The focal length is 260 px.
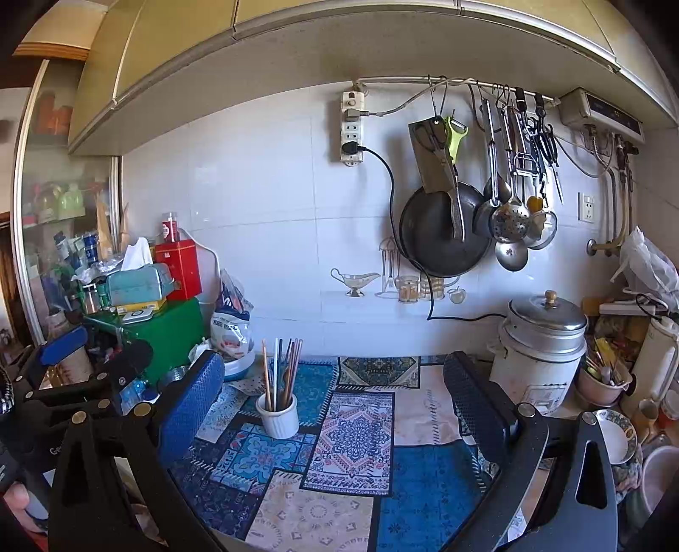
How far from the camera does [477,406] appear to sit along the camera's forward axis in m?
0.081

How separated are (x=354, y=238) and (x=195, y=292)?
0.556m

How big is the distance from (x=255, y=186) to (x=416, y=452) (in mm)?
800

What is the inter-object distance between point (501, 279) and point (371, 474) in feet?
1.938

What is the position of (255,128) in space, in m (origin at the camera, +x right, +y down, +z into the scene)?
(-0.224, -0.446, 0.651)

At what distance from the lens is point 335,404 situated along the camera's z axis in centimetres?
64.8

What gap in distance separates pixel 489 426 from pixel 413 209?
1.833 feet

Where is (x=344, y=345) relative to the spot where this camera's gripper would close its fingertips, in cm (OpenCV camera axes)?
(3.7, 15.8, 64.6)

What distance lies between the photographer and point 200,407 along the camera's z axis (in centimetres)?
8.9

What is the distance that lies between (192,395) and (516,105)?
31.04 inches

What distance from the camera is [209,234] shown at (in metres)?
0.775

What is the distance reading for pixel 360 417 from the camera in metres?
0.596

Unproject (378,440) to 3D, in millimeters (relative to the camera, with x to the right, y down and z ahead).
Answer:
(105, 363, 513)

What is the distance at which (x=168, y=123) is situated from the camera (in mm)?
634

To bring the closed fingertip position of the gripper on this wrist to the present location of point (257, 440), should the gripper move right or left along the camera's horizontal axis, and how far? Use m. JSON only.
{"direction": "left", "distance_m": 0.178}

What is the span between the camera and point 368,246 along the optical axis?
2.236ft

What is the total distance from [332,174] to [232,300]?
0.434 m

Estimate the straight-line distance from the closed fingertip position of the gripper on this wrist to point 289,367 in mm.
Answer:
488

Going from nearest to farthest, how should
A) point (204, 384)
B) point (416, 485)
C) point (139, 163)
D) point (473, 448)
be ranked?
point (204, 384) < point (416, 485) < point (473, 448) < point (139, 163)

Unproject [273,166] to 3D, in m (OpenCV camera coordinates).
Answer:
(-0.165, -0.321, 0.674)

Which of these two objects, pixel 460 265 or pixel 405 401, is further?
pixel 405 401

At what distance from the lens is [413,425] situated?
54.7 centimetres

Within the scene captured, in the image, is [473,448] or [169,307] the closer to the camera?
[473,448]

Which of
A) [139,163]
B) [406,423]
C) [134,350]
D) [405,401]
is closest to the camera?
[134,350]

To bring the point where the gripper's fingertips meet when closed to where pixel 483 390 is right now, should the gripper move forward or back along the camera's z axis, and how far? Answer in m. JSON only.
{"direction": "back", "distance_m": 0.048}

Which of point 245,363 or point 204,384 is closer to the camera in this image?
point 204,384

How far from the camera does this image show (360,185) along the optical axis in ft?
2.105
